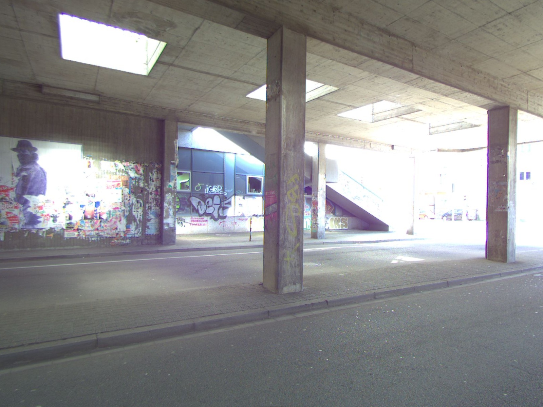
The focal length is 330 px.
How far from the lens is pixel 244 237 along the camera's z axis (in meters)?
14.7

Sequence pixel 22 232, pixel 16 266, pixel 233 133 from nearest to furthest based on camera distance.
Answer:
1. pixel 16 266
2. pixel 22 232
3. pixel 233 133

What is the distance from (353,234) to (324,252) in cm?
729

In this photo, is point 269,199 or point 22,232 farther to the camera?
point 22,232

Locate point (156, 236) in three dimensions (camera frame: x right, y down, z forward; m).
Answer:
(-4.22, 1.18, 12.39)

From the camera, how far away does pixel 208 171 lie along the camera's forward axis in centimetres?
1697

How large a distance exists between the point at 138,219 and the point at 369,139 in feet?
39.4

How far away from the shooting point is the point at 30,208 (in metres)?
10.5

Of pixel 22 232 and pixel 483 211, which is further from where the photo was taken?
pixel 22 232

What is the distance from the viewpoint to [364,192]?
786 inches

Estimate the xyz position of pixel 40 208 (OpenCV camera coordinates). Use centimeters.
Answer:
(-723, 15, 1061)

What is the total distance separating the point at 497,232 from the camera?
890 cm

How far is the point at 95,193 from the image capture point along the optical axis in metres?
11.4

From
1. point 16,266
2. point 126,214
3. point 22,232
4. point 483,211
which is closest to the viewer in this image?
point 16,266

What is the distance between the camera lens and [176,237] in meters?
14.2

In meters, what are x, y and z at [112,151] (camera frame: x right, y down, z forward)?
(-5.48, -1.74, 11.67)

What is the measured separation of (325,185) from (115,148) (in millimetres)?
11104

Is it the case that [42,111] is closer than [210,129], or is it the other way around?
[42,111]

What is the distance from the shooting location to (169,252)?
10.8 meters

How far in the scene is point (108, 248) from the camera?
420 inches

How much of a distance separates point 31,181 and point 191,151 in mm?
7159

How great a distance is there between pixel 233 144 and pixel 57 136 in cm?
841

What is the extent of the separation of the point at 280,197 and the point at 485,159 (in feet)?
23.9
